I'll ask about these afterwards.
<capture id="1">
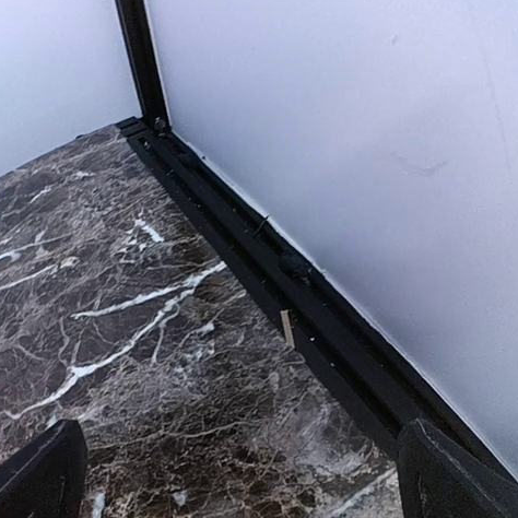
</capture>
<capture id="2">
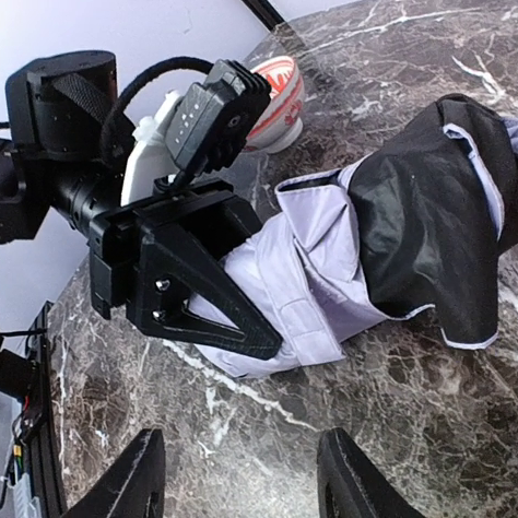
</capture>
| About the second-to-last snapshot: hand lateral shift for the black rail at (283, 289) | 0.03 metres right. |
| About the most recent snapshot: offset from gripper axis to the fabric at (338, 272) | 0.03 metres right, 0.03 metres up. |
